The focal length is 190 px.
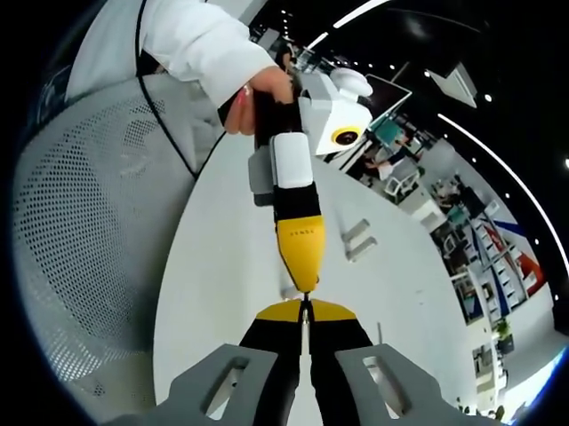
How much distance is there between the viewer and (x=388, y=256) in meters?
0.459

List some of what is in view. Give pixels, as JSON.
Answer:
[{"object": "thin cotter pin", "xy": [305, 310]}]

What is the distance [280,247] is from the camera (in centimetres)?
10.6

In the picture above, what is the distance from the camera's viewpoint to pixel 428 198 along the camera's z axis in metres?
2.755

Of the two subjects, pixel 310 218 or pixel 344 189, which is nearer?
pixel 310 218

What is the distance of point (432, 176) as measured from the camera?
4.168 metres

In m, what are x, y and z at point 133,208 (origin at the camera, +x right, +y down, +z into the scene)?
(-0.190, -0.012, 0.162)

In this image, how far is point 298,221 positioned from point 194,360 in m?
0.170

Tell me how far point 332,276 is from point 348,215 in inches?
8.30

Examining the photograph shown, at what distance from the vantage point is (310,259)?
0.107 meters

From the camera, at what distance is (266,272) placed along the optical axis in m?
0.241

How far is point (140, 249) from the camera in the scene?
16.8 centimetres

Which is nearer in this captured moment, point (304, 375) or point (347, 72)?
point (347, 72)

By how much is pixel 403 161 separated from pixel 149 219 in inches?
117.31

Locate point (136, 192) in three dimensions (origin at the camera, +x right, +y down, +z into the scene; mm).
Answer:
(-187, -30, 162)

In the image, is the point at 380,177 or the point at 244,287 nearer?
the point at 244,287

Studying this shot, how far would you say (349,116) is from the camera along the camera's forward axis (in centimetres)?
13.6

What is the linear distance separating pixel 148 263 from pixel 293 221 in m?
0.195
